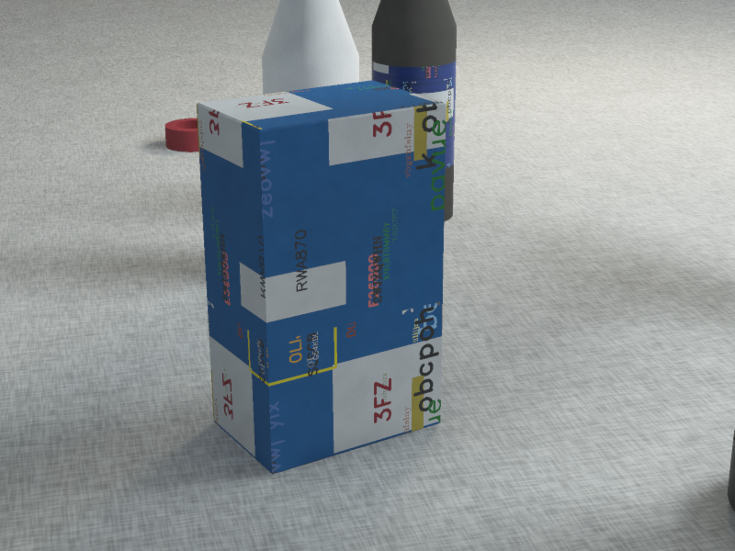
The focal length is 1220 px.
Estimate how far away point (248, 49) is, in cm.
156.4
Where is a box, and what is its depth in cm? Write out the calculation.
Location: (323, 266)
Endpoints: (320, 87), (340, 453)
Size in the image = sqrt((340 - 320)^2 + (453 - 87)^2) = 367 px
Actual size: about 16.8 cm
Distance from the camera = focal length * actual size / size in the image = 1220 * 16.8 / 367 = 55.8 cm
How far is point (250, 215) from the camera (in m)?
0.511
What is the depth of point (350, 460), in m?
0.557
